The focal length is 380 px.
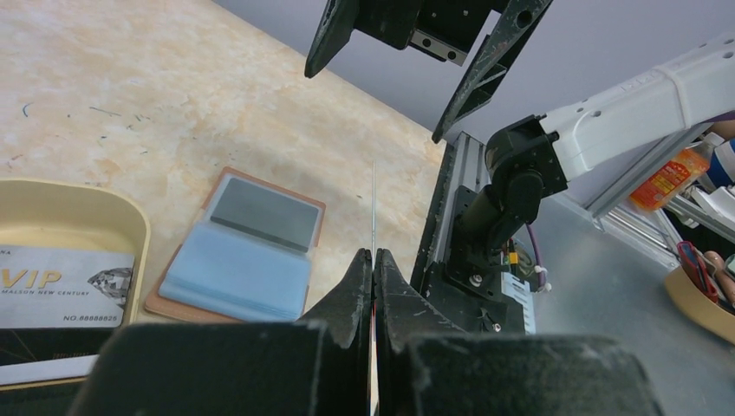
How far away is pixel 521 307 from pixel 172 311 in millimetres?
342

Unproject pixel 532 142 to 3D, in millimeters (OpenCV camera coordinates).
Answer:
(157, -65, 367)

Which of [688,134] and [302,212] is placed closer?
[302,212]

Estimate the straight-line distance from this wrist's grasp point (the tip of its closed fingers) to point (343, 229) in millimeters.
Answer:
233

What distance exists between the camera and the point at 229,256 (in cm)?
28.0

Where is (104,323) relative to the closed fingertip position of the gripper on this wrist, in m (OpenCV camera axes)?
(-0.155, 0.047, 0.064)

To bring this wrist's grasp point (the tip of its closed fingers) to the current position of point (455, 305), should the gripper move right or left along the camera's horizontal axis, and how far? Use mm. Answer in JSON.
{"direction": "right", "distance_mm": 81}

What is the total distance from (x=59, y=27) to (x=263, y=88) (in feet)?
0.724

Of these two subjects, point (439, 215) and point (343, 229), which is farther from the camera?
point (439, 215)

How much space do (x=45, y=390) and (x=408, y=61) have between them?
2.137 feet

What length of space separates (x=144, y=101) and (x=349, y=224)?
0.804 ft

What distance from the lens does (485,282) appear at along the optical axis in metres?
0.407

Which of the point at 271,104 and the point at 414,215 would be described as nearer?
the point at 414,215

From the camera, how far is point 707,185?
1138 mm

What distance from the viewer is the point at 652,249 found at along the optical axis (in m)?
0.734

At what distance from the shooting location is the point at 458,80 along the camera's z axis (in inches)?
26.54

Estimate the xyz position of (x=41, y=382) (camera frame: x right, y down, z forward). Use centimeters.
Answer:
(-15.8, 8.3, 17.6)

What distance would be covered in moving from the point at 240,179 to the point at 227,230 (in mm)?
62

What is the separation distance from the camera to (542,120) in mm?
385

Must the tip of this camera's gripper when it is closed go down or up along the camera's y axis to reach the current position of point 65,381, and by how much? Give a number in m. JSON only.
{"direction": "down", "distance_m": 0.065}

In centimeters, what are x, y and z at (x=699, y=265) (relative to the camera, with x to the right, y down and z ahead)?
(48.5, 8.6, 55.1)

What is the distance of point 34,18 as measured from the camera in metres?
0.395

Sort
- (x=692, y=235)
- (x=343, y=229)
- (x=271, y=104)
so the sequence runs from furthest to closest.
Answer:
(x=692, y=235) → (x=271, y=104) → (x=343, y=229)

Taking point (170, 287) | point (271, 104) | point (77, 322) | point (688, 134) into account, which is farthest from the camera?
point (688, 134)

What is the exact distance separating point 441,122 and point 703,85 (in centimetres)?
26.8

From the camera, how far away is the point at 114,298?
0.225 meters

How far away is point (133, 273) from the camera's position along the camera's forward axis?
24.6 centimetres
